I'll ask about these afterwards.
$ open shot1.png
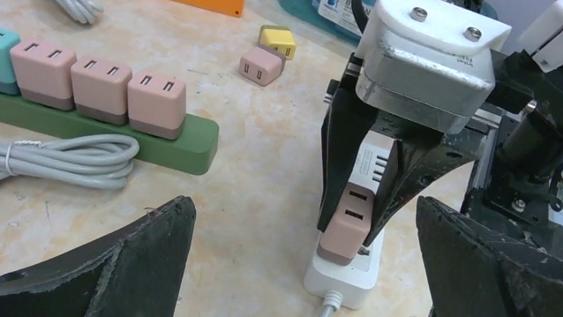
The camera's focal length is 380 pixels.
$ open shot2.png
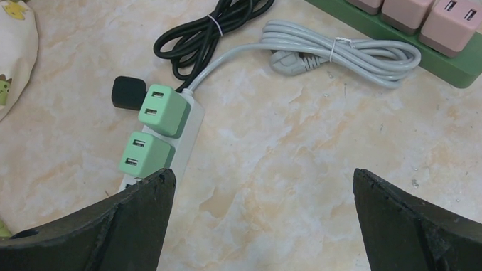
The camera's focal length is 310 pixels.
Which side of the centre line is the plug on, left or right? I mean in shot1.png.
left
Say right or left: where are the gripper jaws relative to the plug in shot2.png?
left
